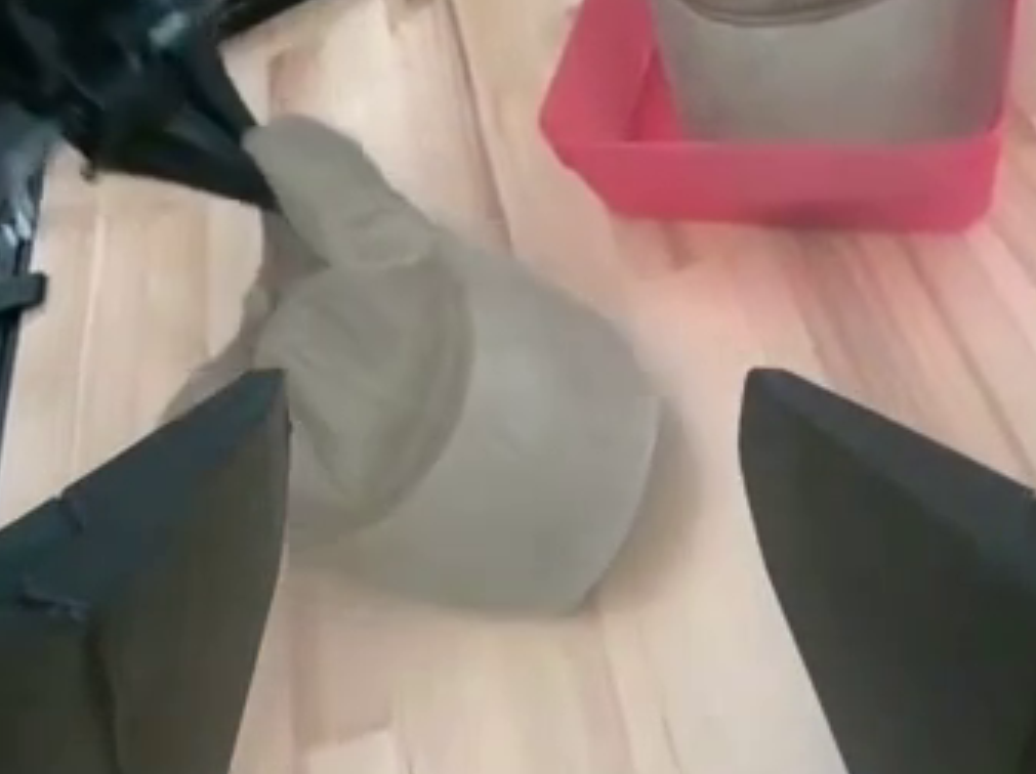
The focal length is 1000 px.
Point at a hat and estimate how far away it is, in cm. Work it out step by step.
Location: (474, 403)
Edge pixels: (292, 543), (498, 252)
Span in pixels = √((498 − 292)² + (543 − 252)²) = 357 px
Real span ≈ 13.9 cm
Depth = focal length × real span ÷ span in pixels = 1000 × 13.9 ÷ 357 = 38.9 cm
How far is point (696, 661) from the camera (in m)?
0.362
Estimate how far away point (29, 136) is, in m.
0.333
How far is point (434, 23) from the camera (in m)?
0.640
